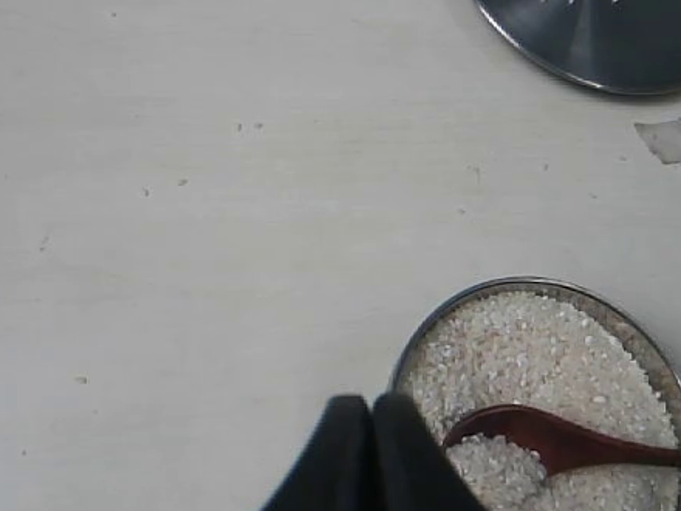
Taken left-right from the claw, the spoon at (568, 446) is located 87 mm to the right.
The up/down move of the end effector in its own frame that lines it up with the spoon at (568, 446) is 122 mm down.
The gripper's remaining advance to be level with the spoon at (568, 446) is 177 mm.
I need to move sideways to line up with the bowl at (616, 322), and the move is 117 mm to the right.
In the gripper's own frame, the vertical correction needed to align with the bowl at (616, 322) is 84 mm down.
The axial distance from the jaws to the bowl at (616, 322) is 219 mm.
